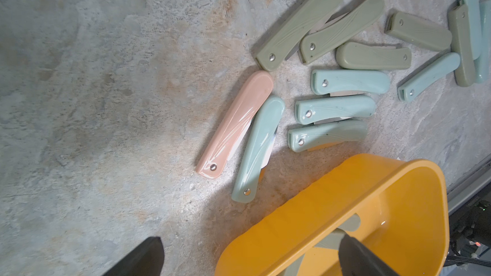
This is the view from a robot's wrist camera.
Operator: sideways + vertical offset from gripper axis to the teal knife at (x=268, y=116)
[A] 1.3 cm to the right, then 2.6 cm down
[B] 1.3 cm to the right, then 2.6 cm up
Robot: B
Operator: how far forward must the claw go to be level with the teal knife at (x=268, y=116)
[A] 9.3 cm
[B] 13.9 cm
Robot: A
